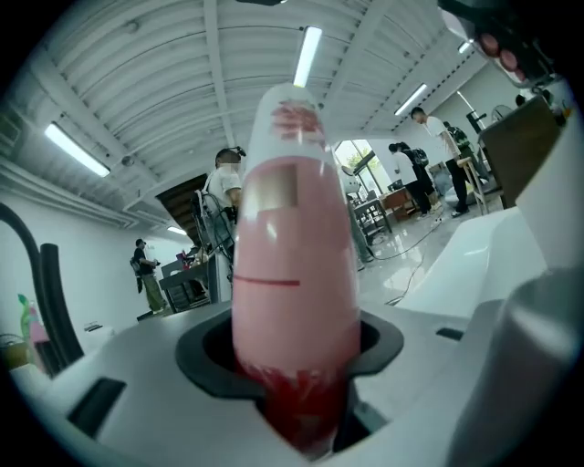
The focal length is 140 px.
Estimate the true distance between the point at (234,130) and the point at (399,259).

~3.30 meters

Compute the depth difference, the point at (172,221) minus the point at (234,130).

~1.37 meters

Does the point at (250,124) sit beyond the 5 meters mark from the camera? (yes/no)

No

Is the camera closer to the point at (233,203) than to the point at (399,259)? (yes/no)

Yes

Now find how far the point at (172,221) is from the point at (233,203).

~4.15 meters

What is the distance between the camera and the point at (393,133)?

~3.58 meters

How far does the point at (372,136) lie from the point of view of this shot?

~3.40 meters

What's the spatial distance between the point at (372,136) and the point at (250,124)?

~3.72 meters

